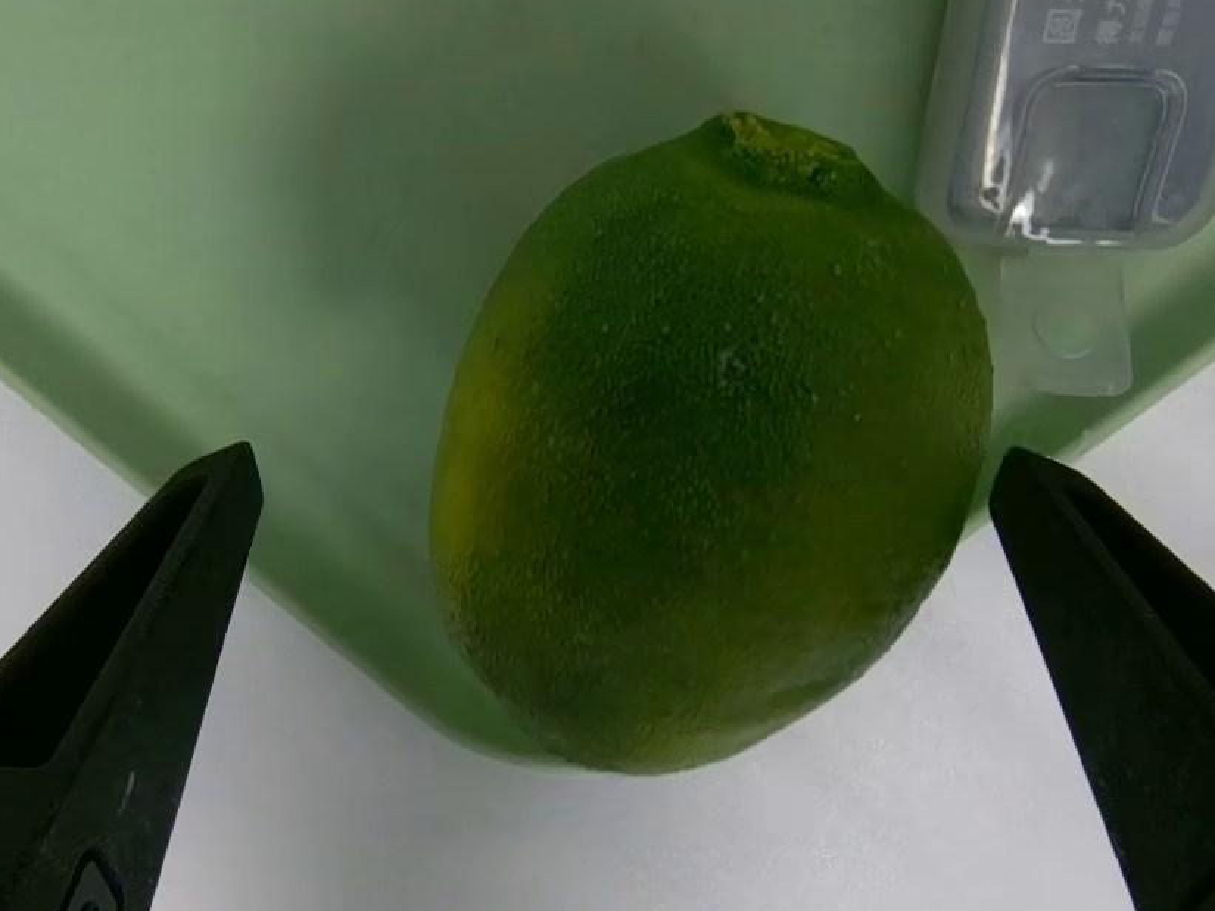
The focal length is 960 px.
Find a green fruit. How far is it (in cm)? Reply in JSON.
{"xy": [707, 440], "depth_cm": 9.3}
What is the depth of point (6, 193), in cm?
15.0
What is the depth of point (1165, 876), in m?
0.083
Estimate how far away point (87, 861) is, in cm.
7.3
